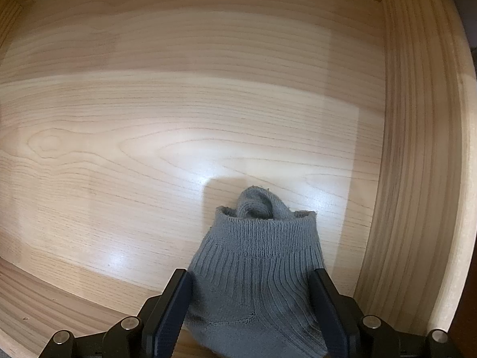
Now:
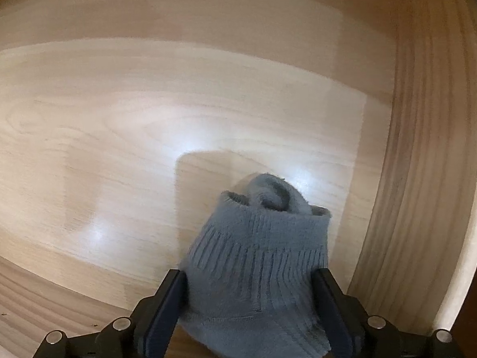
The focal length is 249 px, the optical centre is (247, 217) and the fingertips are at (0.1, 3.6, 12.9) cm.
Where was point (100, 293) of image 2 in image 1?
[118, 303]
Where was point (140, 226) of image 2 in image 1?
[155, 241]
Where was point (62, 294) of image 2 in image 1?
[80, 303]
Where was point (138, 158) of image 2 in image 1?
[152, 178]
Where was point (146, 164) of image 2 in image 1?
[160, 184]
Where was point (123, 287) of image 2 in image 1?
[140, 298]
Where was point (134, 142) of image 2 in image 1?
[147, 164]
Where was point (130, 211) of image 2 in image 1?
[146, 227]
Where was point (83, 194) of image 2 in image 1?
[102, 212]
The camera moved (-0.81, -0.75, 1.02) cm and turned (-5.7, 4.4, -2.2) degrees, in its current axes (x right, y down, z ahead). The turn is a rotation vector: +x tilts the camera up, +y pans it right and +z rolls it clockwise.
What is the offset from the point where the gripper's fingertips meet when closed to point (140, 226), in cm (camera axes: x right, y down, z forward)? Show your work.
In image 1: (155, 241)
Lens distortion: small
Corrected for the turn = (155, 241) rotated by (5.7, -4.4, 2.2) degrees = (133, 213)
Disparity in y = 213 - 226 = -13 px
Pixels from centre = 213 - 217 = -4 px
Depth = (focal length * move down - pixels from centre * move ahead) / disparity = (249 * (-0.75) - (-4) * 1.02) / (-13) = (-186.75 - (-4.08)) / (-13) = -182.67 / (-13) = 14.1 cm
Right of the camera ≈ -6.5 cm
Down from the camera ≈ 0.6 cm
Offset = (right, down, depth) - fingertips = (-6.5, 0.6, 14.1) - (0.1, 3.6, 12.9) = (-6.6, -3.0, 1.2) cm
Between the fingers? no
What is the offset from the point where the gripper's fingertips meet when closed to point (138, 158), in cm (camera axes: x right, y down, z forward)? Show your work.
In image 1: (152, 178)
Lens distortion: too large to triangulate
Estimated depth ≈ 13.6 cm
Right of the camera ≈ -6.5 cm
Down from the camera ≈ -3.5 cm
Offset = (right, down, depth) - fingertips = (-6.5, -3.5, 13.6) - (0.1, 3.6, 12.9) = (-6.6, -7.1, 0.7) cm
Between the fingers? no
